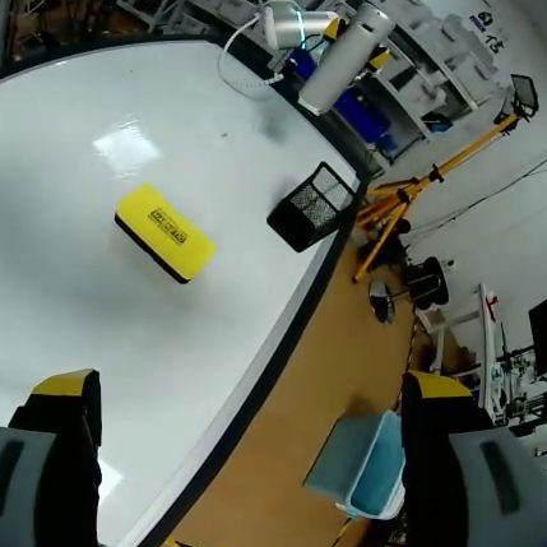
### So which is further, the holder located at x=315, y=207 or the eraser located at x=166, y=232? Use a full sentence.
Depth comparison of the holder located at x=315, y=207 and the eraser located at x=166, y=232: the farther is the holder.

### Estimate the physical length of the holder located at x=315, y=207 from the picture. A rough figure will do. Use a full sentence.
Physically, the holder located at x=315, y=207 is about 12 centimeters in length.

